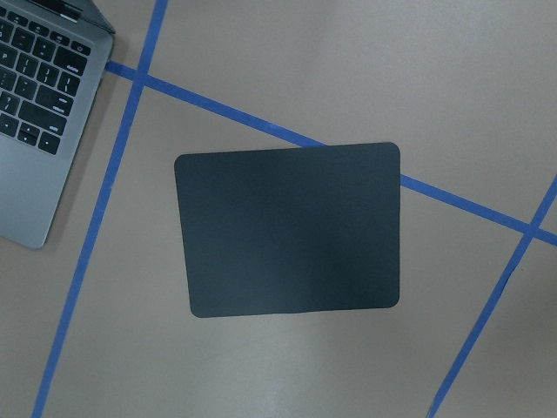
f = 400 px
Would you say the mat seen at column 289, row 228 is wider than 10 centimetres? Yep.
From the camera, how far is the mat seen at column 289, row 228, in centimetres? 38.7 centimetres.
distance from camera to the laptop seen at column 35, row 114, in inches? 14.0 inches.
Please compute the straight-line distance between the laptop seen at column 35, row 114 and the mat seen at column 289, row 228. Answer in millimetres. 251 millimetres.
